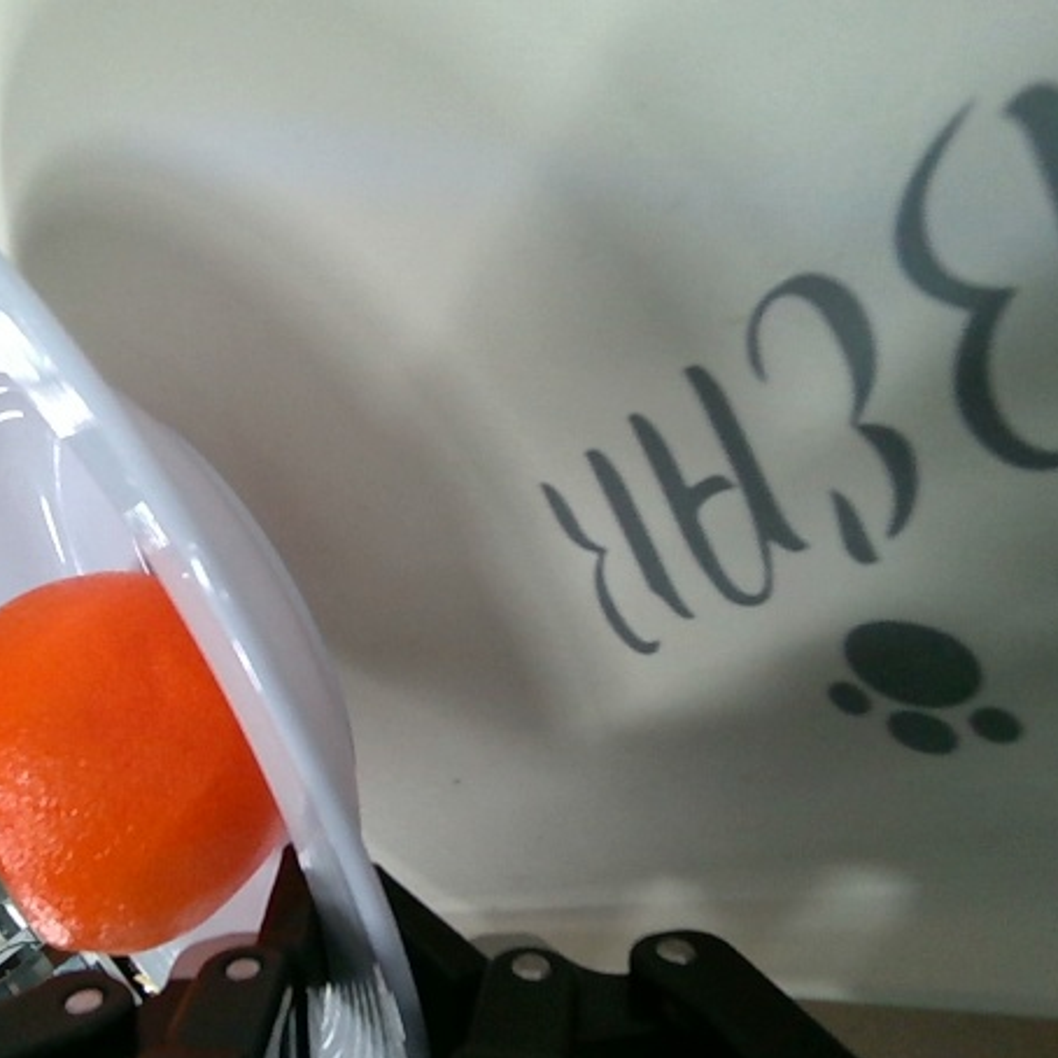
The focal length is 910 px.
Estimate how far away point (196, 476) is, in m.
0.14
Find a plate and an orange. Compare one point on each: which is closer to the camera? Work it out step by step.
Plate: pixel (10, 476), depth ≈ 21.4 cm
Orange: pixel (87, 751), depth ≈ 13.8 cm
Depths: 13.8 < 21.4
Answer: orange
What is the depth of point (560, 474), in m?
0.13
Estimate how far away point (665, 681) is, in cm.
13.8
